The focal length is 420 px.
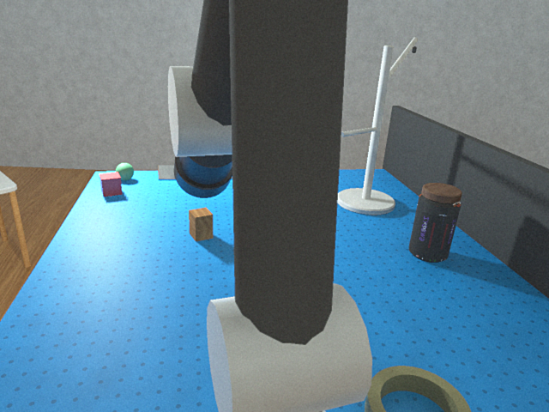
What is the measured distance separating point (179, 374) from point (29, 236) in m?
2.470

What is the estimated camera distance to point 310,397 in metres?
0.287

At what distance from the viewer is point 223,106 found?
0.393m

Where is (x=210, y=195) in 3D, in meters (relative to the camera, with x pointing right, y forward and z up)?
(-0.091, 0.599, 0.016)

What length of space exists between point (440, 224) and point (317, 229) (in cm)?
50.1

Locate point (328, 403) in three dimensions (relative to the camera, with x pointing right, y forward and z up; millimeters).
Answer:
(38, 300, -141)

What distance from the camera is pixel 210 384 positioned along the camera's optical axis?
0.466 m

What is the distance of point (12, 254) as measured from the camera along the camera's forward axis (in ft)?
7.642

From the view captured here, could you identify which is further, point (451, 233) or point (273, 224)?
point (451, 233)

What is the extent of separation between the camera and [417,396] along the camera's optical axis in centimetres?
46.8

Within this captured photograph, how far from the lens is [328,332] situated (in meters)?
0.295

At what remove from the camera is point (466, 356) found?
0.529 metres

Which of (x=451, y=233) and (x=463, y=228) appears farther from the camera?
(x=463, y=228)

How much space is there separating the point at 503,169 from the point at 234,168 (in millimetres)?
637

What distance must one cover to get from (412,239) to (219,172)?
1.291 feet

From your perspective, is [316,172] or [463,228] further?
[463,228]

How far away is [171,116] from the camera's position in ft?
1.501
